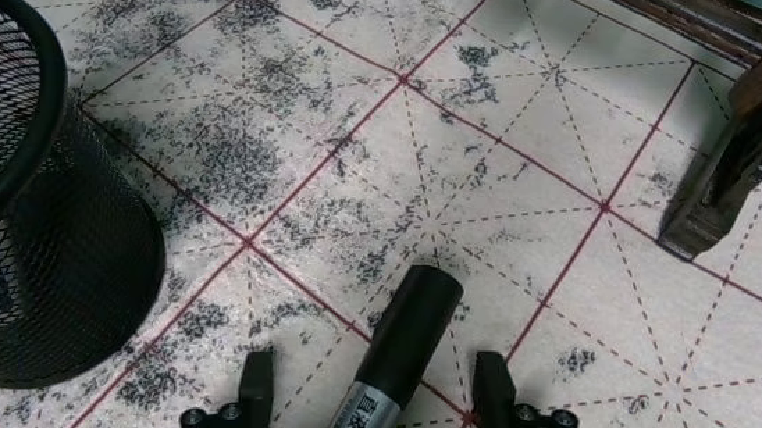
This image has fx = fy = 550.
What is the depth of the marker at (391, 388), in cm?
17.1
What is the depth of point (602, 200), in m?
0.22
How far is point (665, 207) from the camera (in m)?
0.22
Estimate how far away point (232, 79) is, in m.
0.24
